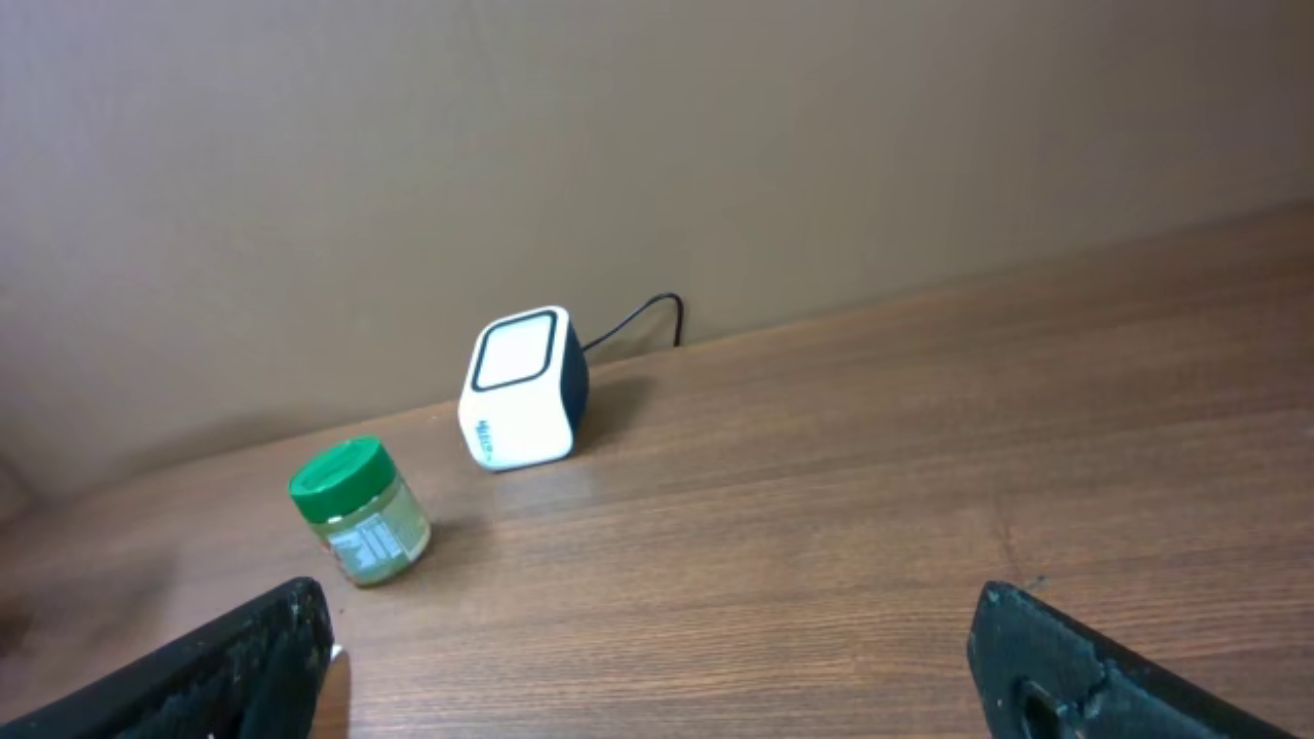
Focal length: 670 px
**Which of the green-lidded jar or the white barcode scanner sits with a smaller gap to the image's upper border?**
The white barcode scanner

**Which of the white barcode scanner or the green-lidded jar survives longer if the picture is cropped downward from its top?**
The green-lidded jar

